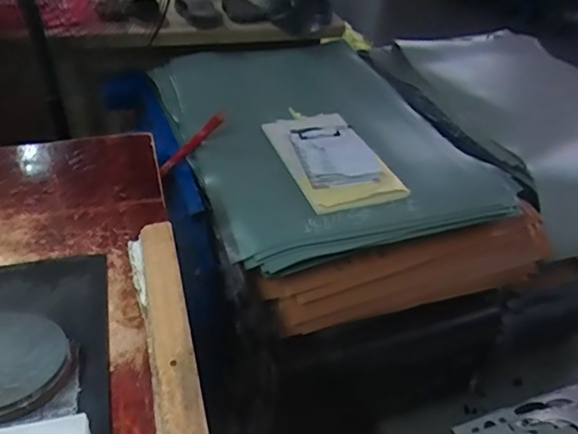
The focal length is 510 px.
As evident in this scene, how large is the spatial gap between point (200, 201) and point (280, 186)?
0.701ft

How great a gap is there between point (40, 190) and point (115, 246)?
0.492ft

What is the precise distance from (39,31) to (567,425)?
1679 millimetres

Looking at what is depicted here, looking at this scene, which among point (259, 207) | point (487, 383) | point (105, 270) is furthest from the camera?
point (487, 383)

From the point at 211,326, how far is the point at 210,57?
2.840ft

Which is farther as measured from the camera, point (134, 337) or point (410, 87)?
point (410, 87)

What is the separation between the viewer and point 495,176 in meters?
1.206

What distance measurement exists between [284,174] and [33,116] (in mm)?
882

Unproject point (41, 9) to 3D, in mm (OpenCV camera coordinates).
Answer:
(-609, -511, 1264)

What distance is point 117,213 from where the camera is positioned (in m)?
0.610

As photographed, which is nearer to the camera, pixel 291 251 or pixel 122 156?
pixel 122 156

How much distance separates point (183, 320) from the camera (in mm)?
479

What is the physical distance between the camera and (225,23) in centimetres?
165.6

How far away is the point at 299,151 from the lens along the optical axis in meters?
1.148

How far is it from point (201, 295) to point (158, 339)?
33.34 inches

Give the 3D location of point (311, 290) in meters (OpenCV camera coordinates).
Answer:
(0.044, 0.141, 0.981)

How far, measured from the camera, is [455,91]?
5.558ft

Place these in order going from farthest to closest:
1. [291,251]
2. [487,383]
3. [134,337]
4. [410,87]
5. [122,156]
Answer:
1. [410,87]
2. [487,383]
3. [291,251]
4. [122,156]
5. [134,337]

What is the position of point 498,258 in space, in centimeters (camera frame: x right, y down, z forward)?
(46.1, 9.1, 112.9)

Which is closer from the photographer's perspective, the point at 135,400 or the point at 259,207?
the point at 135,400

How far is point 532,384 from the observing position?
1.531 meters

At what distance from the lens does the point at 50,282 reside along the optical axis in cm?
51.3

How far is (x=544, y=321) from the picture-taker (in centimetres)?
149.1
